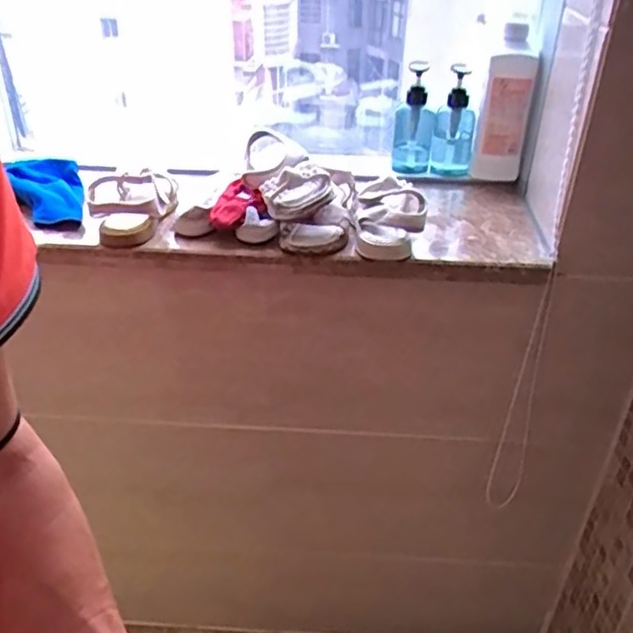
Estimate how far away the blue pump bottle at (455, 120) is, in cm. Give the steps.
Edge pixels: (462, 63), (446, 176)
Real span ≈ 15.7 cm
Span in pixels = √((462 − 446)² + (176 − 63)²) = 114 px
Focal length ≈ 640 px
Depth = focal length × real span / span in pixels = 640 × 15.7 / 114 = 88.1 cm
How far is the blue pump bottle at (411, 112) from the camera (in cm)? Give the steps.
Edge pixels: (421, 60), (408, 174)
Real span ≈ 16.1 cm
Span in pixels = √((421 − 408)² + (174 − 60)²) = 115 px
Depth = focal length × real span / span in pixels = 640 × 16.1 / 115 = 89.6 cm
